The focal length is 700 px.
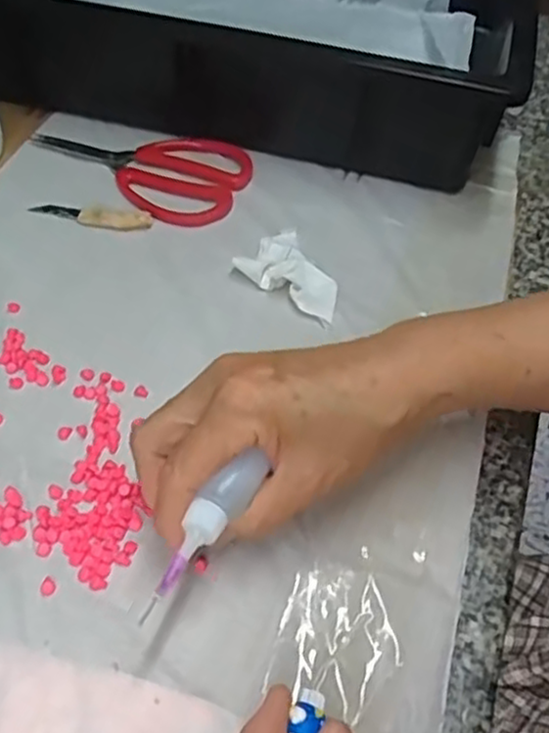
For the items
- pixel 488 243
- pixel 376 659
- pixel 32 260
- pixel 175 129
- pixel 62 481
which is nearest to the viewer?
pixel 376 659

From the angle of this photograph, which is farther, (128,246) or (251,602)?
(128,246)

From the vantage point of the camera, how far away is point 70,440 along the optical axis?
364 millimetres

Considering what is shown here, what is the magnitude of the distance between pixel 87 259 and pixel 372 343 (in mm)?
222

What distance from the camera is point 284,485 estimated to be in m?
0.297

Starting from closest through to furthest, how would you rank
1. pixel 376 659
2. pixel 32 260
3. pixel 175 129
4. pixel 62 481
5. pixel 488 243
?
pixel 376 659
pixel 62 481
pixel 32 260
pixel 488 243
pixel 175 129

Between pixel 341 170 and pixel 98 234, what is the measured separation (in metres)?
0.186

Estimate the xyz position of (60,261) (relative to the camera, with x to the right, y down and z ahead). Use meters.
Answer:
(-0.138, -0.067, 0.447)

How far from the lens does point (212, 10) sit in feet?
2.253

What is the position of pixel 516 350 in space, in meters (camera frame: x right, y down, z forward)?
(0.105, -0.007, 0.310)

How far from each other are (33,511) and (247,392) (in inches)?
5.15

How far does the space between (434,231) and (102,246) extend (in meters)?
0.227

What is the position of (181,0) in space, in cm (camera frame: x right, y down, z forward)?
(-9.3, -36.5, 69.6)

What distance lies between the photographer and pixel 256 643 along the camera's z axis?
0.997 feet

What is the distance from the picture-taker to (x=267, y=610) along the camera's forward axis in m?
0.313

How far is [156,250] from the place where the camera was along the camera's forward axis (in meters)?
0.457

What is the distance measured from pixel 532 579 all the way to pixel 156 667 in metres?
0.239

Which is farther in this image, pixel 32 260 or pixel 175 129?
pixel 175 129

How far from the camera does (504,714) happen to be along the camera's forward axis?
0.377 m

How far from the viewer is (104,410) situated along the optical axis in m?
0.374

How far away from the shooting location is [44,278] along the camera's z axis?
437 millimetres

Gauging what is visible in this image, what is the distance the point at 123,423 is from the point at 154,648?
4.70 inches

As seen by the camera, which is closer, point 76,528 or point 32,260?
point 76,528
